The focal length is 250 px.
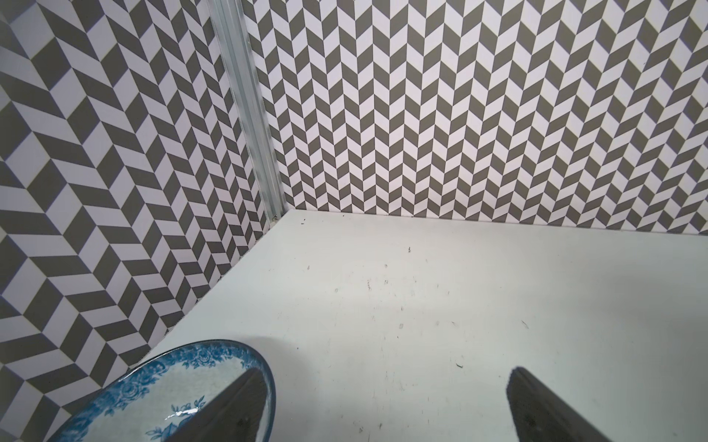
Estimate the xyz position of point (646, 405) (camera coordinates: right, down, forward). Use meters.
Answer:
(0.226, 0.132, 0.201)

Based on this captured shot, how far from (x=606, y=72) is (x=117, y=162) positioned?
0.609 m

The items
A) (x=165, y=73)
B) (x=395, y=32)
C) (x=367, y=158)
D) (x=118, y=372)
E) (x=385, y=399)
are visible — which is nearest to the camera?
(x=385, y=399)

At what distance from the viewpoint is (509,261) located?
36.0 cm

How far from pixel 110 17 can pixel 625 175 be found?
688mm

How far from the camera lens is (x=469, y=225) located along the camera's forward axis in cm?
44.6

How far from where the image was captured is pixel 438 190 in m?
0.464

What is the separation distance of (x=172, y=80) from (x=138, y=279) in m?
0.230

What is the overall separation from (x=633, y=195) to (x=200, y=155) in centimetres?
68.3

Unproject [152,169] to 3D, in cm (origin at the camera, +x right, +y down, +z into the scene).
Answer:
(-25.9, -7.0, 29.0)

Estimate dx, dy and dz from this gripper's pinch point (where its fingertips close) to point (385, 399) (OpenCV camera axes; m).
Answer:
(0.011, 0.080, 0.113)

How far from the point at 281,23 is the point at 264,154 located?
195 mm

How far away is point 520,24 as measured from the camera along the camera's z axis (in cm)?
33.3

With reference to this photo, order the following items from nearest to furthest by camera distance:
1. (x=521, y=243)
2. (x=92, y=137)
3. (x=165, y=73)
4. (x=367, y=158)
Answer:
(x=92, y=137), (x=165, y=73), (x=521, y=243), (x=367, y=158)

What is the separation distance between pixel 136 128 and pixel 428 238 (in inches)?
15.66

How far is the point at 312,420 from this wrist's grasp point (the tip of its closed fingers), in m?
0.143

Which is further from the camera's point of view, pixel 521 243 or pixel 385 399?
pixel 521 243

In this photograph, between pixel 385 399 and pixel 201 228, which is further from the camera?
pixel 201 228

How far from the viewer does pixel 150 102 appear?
0.283 meters

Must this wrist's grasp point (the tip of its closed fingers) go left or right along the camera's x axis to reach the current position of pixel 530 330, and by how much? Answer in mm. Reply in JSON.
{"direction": "right", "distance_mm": 169}

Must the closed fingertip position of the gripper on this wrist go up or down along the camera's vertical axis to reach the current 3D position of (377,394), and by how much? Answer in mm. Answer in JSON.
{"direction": "down", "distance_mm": 79}

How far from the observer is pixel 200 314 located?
0.940 feet

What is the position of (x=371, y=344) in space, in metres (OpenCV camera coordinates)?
(0.000, 0.105, 0.252)

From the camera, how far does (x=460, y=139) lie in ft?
1.364

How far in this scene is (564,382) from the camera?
0.218 m

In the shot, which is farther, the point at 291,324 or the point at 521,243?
the point at 521,243

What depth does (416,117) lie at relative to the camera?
0.412 m
